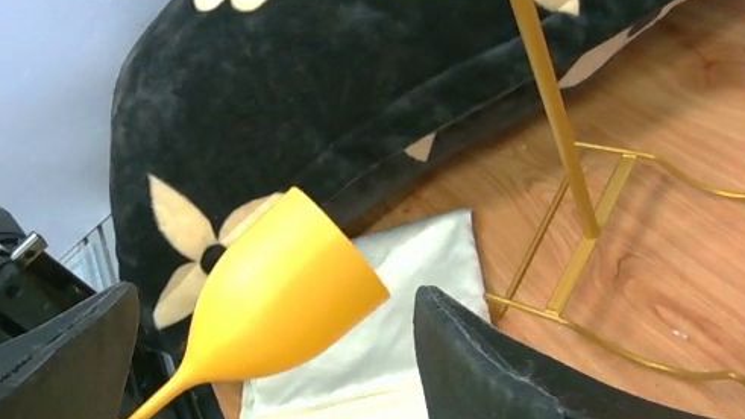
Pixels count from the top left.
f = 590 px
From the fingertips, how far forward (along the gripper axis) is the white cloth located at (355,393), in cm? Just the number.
13.0
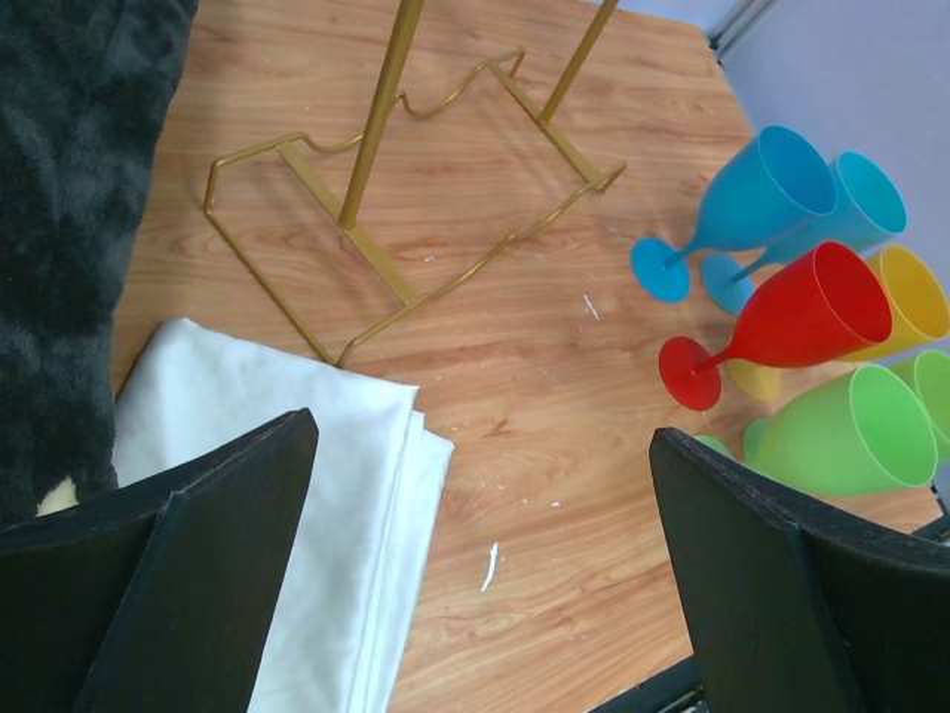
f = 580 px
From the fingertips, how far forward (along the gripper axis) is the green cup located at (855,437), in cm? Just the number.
11.7
